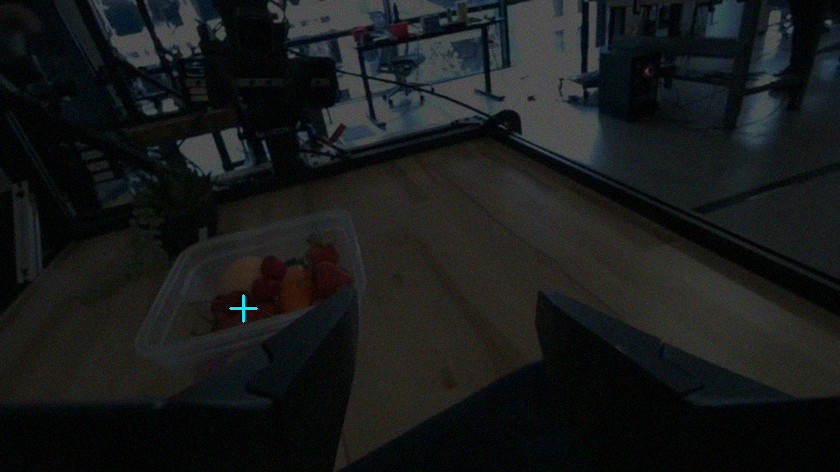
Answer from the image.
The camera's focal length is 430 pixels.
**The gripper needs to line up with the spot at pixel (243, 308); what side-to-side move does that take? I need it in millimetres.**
For the spot at pixel (243, 308): 174 mm to the left.

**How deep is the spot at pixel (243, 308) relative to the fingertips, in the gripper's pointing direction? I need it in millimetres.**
253 mm in the pointing direction.

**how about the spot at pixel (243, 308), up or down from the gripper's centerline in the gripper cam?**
Down from the camera's view.

